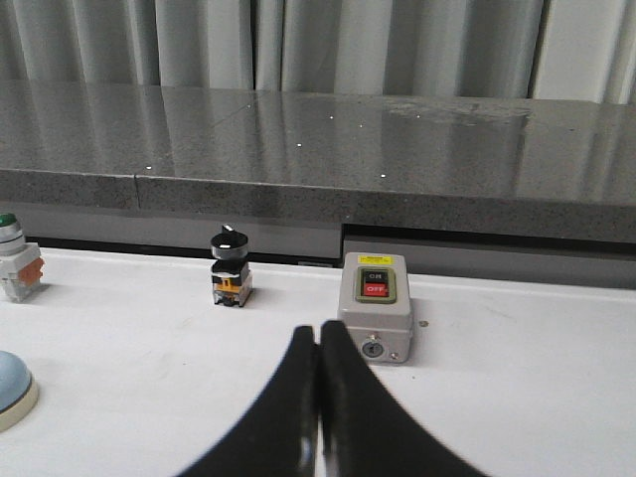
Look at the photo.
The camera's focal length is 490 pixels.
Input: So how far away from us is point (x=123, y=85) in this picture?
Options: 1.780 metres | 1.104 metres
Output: 1.104 metres
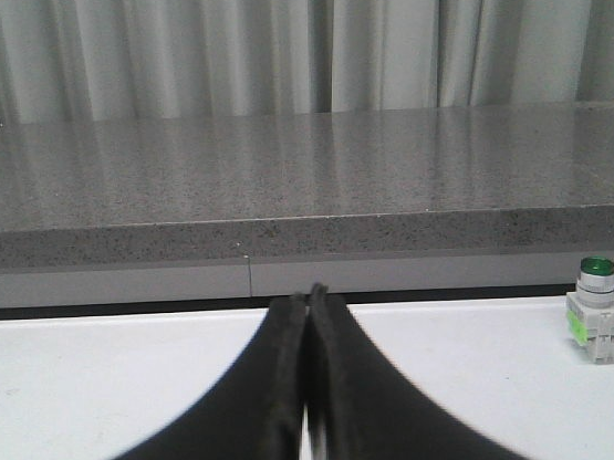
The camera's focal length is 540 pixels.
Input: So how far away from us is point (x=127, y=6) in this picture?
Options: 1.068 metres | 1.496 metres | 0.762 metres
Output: 1.068 metres
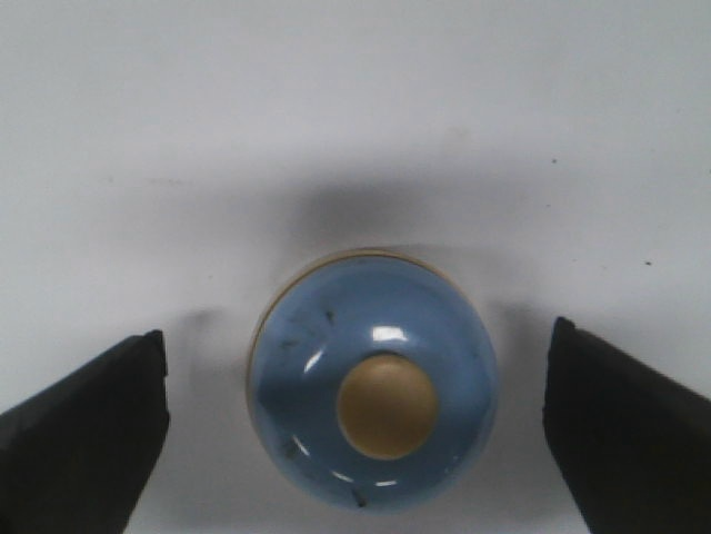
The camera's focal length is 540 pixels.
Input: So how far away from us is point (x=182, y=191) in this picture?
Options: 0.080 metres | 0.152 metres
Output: 0.152 metres
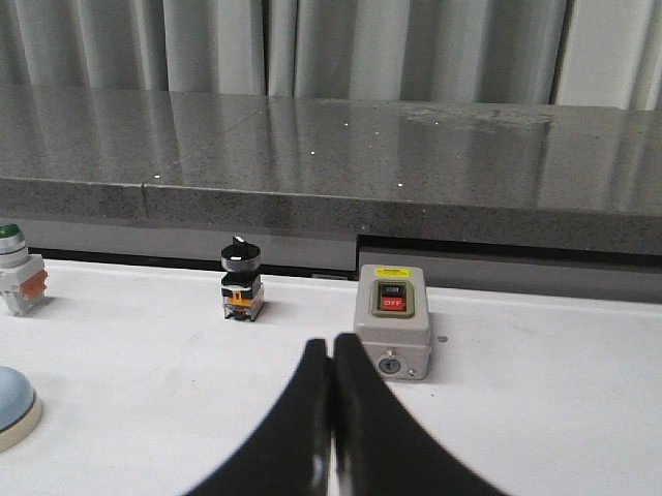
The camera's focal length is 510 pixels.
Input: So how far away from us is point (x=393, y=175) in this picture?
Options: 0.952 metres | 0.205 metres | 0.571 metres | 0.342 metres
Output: 0.571 metres
